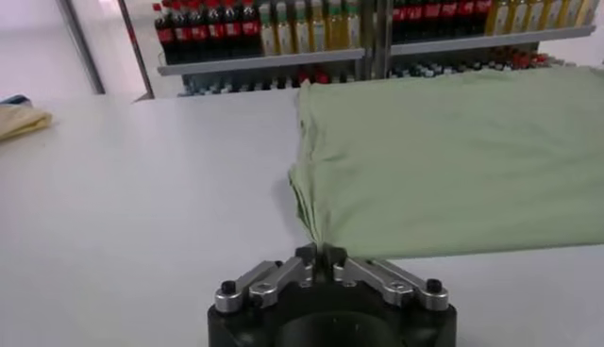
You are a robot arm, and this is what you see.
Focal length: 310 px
larger camera distance the point at (275, 174) or the point at (306, 238) = The point at (275, 174).
the point at (463, 276) distance from viewpoint = 0.213 m.
which farther the point at (446, 42) or the point at (31, 44) = The point at (31, 44).
the point at (25, 242) distance from lens = 0.274 m.
